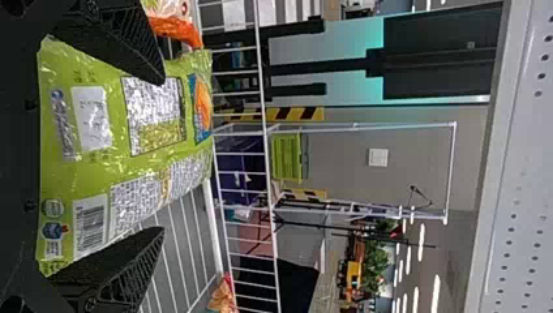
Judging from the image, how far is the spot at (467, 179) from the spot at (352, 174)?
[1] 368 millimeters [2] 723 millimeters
[2] 723 millimeters

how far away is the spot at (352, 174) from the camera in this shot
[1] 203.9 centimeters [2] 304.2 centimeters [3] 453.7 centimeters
[1] 203.9 centimeters

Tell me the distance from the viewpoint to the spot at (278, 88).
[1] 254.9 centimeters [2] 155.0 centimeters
[2] 155.0 centimeters

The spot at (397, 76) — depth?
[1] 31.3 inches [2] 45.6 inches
[2] 45.6 inches

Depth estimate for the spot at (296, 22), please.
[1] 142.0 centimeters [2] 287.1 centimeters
[1] 142.0 centimeters

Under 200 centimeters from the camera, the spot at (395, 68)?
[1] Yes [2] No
[1] Yes

